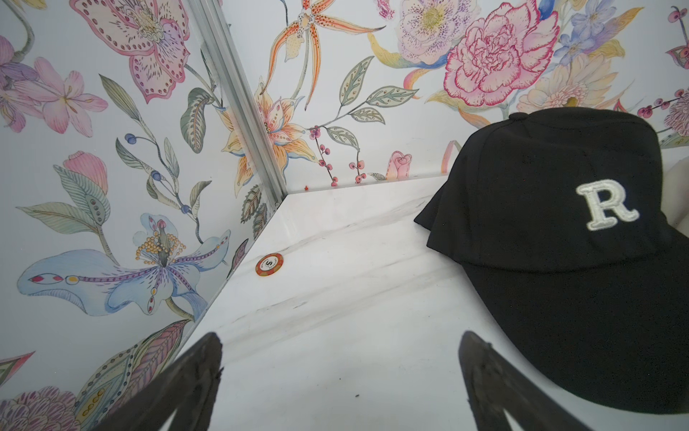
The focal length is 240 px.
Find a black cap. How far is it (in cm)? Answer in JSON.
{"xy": [544, 213], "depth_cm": 19.3}
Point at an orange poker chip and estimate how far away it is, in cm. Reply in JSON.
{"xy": [269, 264], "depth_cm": 33.6}
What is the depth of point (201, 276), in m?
0.37
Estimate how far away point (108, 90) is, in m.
0.27
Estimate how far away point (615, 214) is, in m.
0.17
